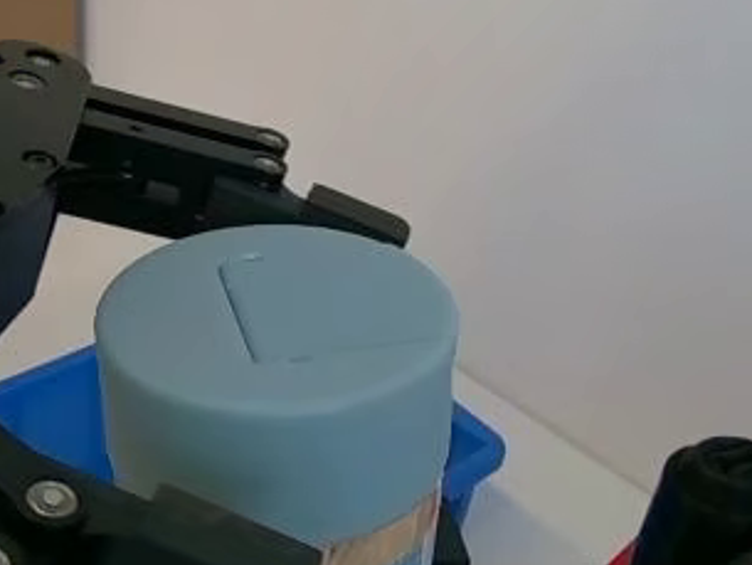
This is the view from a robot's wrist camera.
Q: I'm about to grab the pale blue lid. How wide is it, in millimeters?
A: About 44mm
